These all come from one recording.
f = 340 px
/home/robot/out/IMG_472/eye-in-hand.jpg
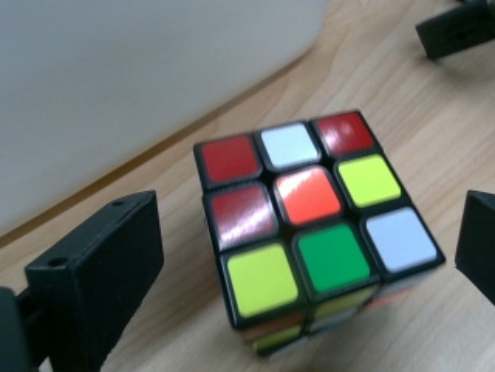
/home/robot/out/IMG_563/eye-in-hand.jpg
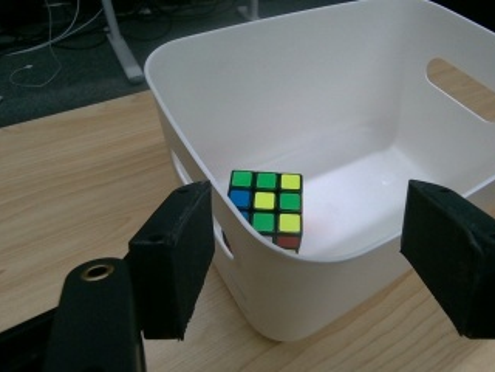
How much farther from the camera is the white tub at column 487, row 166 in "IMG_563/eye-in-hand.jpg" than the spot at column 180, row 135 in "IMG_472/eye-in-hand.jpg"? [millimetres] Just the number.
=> 100
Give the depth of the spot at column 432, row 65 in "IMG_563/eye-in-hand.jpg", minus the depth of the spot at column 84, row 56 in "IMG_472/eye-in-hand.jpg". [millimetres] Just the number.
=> 378
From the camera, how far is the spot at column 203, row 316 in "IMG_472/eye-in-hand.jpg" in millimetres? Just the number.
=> 131
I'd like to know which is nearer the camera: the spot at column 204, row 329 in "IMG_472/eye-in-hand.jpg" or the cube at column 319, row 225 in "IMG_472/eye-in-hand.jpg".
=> cube at column 319, row 225 in "IMG_472/eye-in-hand.jpg"
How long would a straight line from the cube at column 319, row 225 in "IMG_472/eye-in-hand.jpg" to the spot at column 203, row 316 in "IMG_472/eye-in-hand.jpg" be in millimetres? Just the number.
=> 70
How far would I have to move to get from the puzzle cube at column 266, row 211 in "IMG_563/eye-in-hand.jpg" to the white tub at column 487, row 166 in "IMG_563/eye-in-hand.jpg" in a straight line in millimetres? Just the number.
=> 207
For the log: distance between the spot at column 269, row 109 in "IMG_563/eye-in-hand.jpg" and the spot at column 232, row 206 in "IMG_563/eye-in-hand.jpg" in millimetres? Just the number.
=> 186
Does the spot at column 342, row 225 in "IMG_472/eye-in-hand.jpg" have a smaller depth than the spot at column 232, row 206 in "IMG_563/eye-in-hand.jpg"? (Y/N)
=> Y
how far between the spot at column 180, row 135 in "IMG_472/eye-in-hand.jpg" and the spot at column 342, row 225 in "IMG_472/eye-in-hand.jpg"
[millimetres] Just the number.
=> 119
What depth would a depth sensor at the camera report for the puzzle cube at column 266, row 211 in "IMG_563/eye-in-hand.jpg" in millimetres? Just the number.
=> 244
